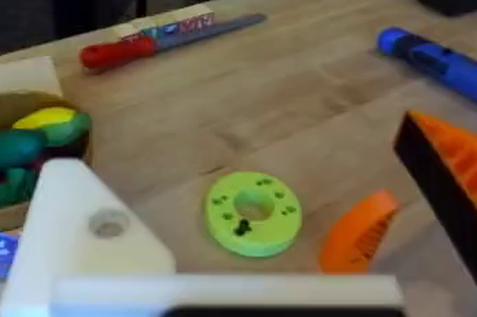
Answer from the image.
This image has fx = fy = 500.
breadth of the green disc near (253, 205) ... 3.4 inches.
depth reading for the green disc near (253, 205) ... 18.7 inches.
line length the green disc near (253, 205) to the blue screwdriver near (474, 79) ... 13.6 inches.
